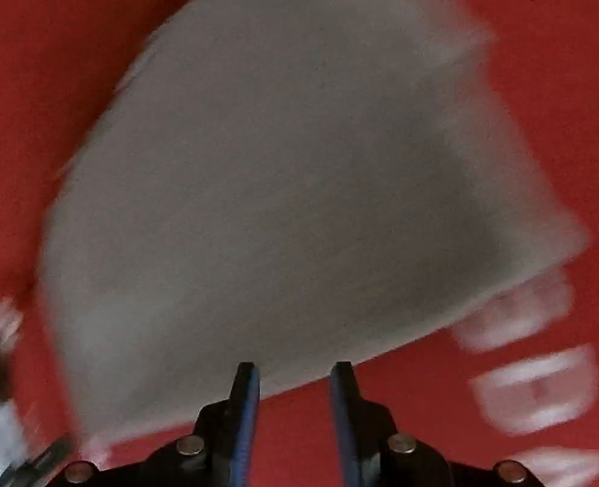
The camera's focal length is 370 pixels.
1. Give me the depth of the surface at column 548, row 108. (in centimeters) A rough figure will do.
12
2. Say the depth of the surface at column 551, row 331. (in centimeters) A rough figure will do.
13
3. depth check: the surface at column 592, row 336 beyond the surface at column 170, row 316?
no
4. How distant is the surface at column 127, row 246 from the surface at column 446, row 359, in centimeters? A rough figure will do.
23
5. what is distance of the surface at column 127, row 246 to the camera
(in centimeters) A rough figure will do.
26
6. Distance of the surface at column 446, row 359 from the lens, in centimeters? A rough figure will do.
15
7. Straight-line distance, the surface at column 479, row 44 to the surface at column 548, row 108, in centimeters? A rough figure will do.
4
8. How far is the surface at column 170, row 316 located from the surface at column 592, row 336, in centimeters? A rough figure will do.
24
